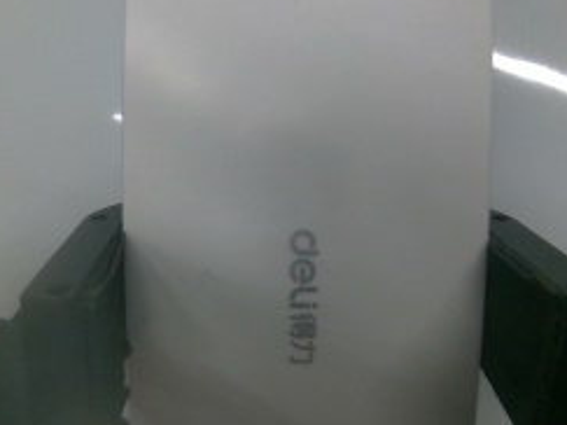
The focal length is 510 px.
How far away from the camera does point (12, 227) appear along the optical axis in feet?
0.498

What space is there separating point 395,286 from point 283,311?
0.019 m

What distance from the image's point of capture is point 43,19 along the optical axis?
0.481ft

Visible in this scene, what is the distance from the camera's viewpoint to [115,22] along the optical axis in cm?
14.2

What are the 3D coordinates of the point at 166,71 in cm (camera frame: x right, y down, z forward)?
(-1.9, -2.3, 8.0)

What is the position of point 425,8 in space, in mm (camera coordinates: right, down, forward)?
(22, -32, 80)

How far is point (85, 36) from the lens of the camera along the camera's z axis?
14.4cm

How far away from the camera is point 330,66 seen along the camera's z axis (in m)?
0.080

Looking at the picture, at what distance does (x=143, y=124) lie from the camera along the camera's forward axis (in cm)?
8.1

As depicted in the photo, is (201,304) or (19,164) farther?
(19,164)

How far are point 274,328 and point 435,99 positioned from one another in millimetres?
45

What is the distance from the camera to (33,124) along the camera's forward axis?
14.9 centimetres

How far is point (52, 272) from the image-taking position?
0.240 feet

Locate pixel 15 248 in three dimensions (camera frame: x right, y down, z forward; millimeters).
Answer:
(-84, 11, 152)

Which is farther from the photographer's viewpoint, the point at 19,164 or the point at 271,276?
the point at 19,164

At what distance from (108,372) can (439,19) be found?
0.075 m

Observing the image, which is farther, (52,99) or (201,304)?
(52,99)

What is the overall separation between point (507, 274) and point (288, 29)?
0.051 m

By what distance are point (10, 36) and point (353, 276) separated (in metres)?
0.133

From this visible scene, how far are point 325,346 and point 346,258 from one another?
15mm

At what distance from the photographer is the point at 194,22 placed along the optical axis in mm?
80
